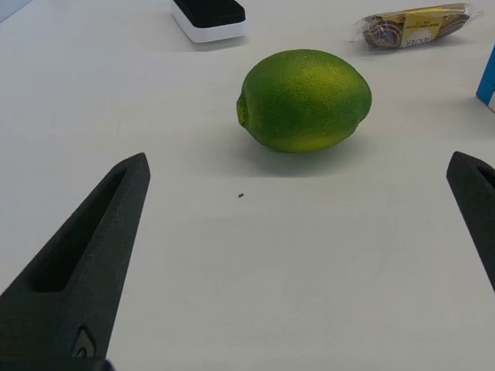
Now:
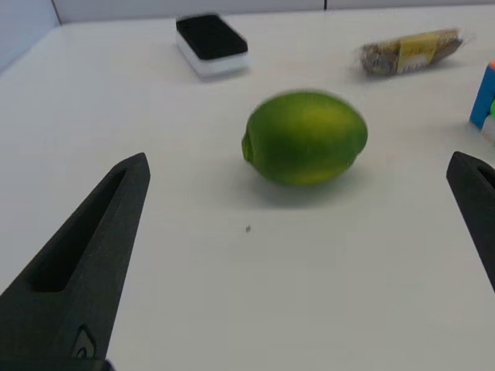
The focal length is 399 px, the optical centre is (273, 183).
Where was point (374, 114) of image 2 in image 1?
[376, 84]
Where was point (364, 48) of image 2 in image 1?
[366, 20]
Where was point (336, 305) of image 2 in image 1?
[334, 275]
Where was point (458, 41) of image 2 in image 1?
[465, 17]
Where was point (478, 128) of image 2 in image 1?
[485, 103]
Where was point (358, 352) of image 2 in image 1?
[357, 324]
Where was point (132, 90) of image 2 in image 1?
[121, 56]
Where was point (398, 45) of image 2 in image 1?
[403, 17]
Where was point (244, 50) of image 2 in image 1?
[241, 17]
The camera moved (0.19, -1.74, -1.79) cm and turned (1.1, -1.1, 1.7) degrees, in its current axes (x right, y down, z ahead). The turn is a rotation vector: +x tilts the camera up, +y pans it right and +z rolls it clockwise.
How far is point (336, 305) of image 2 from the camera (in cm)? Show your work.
Same point in image 1: (334, 275)
Lens distortion: small
Without the rotation = (334, 275) rotated by (-1.1, 1.1, -1.7) degrees = (345, 281)
Disparity in y = 281 - 305 = -24 px
Pixels from centre = 281 - 183 = 98 px
Depth = (focal length * move down - pixels from centre * move ahead) / disparity = (399 * (-1.74) - 98 * (-1.79)) / (-24) = (-694.26 - (-175.42)) / (-24) = -518.84 / (-24) = 21.6 cm
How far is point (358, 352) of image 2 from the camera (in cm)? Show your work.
Same point in image 1: (357, 324)
Lens distortion: small
Without the rotation = (357, 324) rotated by (-1.1, 1.1, -1.7) degrees = (370, 331)
Disparity in y = 331 - 352 = -21 px
Pixels from centre = 331 - 183 = 148 px
Depth = (focal length * move down - pixels from centre * move ahead) / disparity = (399 * (-1.74) - 148 * (-1.79)) / (-21) = (-694.26 - (-264.92)) / (-21) = -429.34 / (-21) = 20.4 cm
